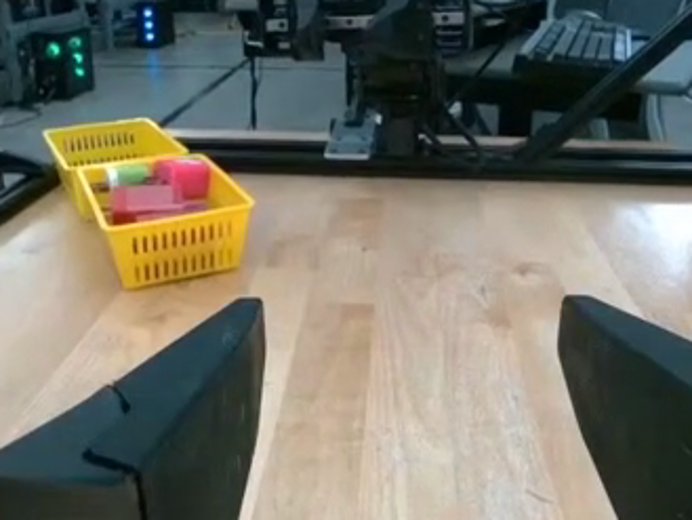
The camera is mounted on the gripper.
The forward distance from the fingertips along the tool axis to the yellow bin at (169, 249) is 0.355 metres.
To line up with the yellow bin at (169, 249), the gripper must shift left.
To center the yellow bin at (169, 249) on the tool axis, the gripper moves 0.140 metres to the left and 0.146 metres down.
